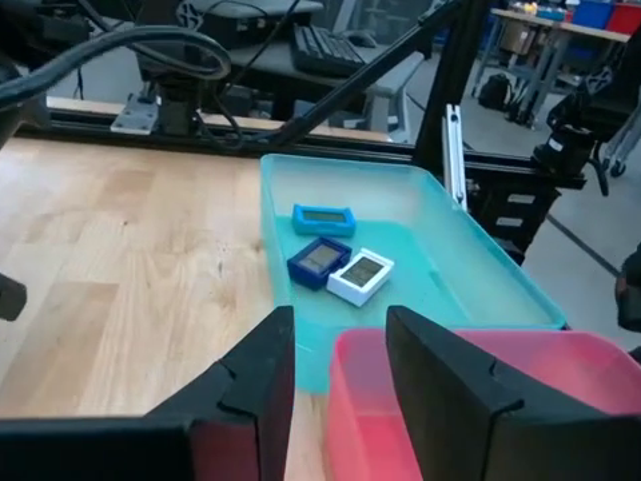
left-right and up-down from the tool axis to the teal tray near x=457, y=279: right by 135 millimetres / down by 110 millimetres
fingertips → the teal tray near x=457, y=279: 319 millimetres
